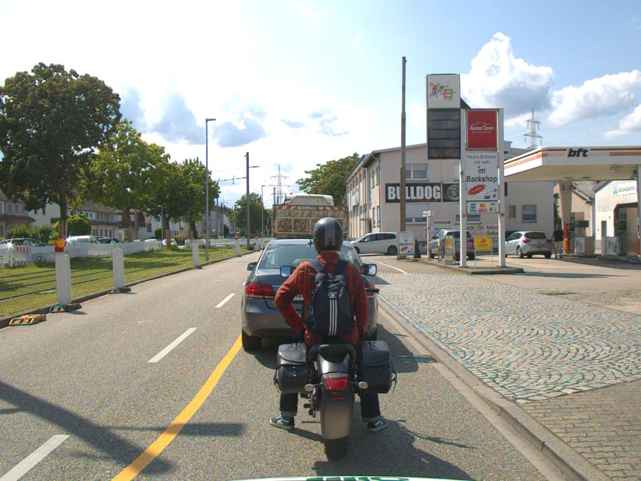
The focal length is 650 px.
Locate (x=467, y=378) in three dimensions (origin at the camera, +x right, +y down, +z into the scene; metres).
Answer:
(1.60, 1.44, 7.04)

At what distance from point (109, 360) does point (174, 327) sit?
2732 mm

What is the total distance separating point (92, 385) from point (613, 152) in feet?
89.0

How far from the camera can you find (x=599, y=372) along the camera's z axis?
700cm

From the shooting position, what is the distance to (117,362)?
7986mm

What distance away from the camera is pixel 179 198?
240 feet

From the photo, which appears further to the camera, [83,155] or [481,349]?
[83,155]

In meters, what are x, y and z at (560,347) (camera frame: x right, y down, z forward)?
(3.14, 1.33, 8.46)

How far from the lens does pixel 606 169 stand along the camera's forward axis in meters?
31.8

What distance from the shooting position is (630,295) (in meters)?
14.7

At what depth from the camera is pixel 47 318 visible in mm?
12805

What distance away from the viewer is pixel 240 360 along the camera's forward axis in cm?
803

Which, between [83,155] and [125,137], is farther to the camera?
[125,137]

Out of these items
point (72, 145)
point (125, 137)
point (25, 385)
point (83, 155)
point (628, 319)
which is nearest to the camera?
point (25, 385)

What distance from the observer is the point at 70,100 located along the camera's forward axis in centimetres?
3875

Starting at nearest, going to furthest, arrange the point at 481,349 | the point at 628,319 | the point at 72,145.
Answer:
the point at 481,349, the point at 628,319, the point at 72,145

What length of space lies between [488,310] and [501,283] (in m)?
6.15

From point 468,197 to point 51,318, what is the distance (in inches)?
682

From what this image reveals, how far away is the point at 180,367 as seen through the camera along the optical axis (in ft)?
25.0

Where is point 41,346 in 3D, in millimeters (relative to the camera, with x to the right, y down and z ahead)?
(-4125, 1494, 9586)

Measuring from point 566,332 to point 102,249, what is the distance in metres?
42.9

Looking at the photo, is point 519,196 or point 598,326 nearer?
point 598,326

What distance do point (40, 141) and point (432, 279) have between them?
27.4 m
